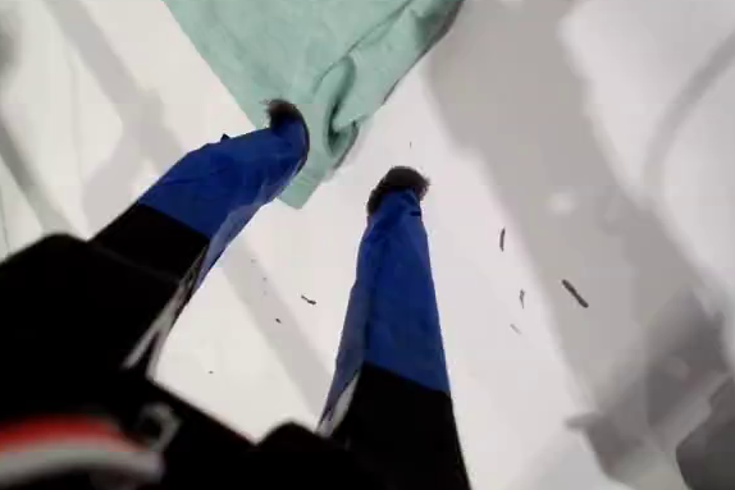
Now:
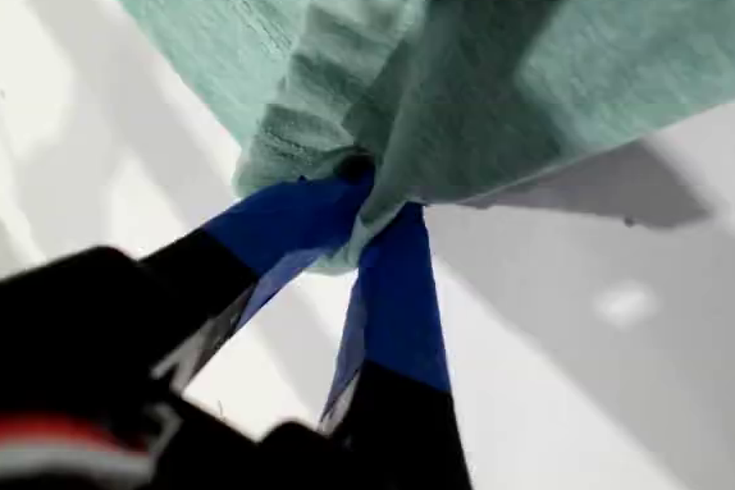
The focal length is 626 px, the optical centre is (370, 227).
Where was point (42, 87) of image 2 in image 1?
[109, 130]
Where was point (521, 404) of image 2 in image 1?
[335, 240]
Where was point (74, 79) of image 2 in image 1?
[130, 122]
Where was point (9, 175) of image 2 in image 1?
[73, 191]
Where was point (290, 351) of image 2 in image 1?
[231, 258]
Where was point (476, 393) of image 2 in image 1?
[318, 243]
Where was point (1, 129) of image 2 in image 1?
[76, 161]
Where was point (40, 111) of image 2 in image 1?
[104, 144]
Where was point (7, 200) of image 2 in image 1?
[66, 209]
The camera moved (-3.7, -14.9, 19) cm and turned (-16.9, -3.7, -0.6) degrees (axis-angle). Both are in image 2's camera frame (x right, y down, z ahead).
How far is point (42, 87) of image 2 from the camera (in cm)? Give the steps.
In image 1: (109, 130)
Lens distortion: small
Corrected for the turn = (109, 130) rotated by (16.9, 3.7, 0.6) degrees = (135, -72)
Disparity in y = -72 - 87 = -159 px
Pixels from centre = -72 - 227 = -299 px
Depth = (focal length * move down - pixels from centre * move ahead) / disparity = (626 * (-14.9) - (-299) * 19) / (-159) = (-9327.4 - (-5681)) / (-159) = -3646.4 / (-159) = 22.9 cm
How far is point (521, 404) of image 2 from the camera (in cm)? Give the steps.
In image 1: (335, 240)
Lens distortion: small
Corrected for the turn = (335, 240) rotated by (16.9, 3.7, 0.6) degrees = (376, 51)
Disparity in y = 51 - 404 = -353 px
Pixels from centre = 51 - 227 = -176 px
Depth = (focal length * move down - pixels from centre * move ahead) / disparity = (626 * (-14.9) - (-176) * 19) / (-353) = (-9327.4 - (-3344)) / (-353) = -5983.4 / (-353) = 17.0 cm
